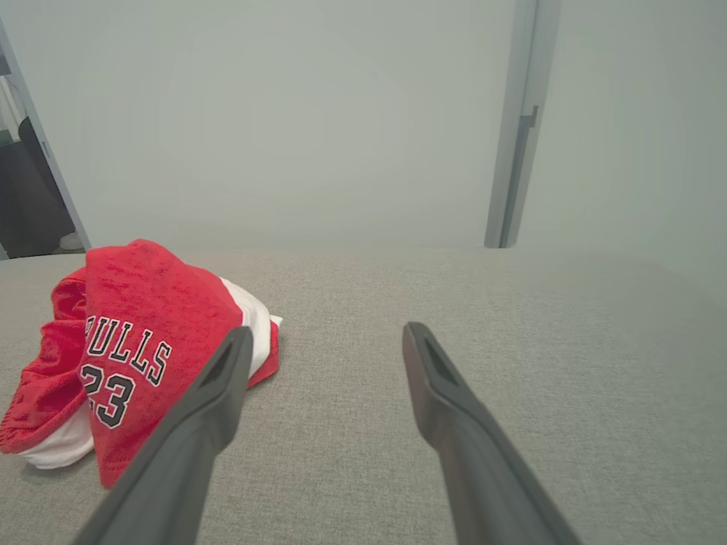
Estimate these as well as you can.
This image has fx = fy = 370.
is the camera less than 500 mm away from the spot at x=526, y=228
no
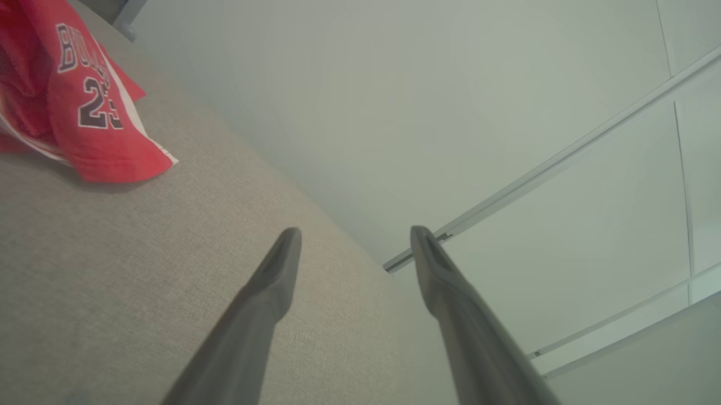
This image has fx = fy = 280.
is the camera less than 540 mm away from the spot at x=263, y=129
no
